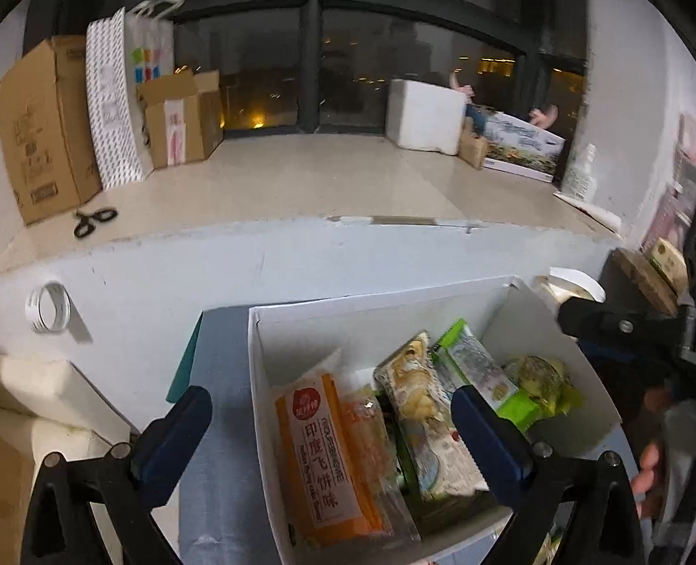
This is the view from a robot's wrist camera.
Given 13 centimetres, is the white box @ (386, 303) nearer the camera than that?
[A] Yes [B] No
B
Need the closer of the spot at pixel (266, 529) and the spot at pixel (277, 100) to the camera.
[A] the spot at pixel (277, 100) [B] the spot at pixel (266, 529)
B
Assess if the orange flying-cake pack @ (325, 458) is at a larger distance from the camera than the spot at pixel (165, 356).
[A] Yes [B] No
B
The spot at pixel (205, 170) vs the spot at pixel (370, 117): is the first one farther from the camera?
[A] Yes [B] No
B
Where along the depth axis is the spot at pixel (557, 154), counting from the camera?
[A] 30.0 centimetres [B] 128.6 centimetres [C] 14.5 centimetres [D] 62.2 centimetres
D
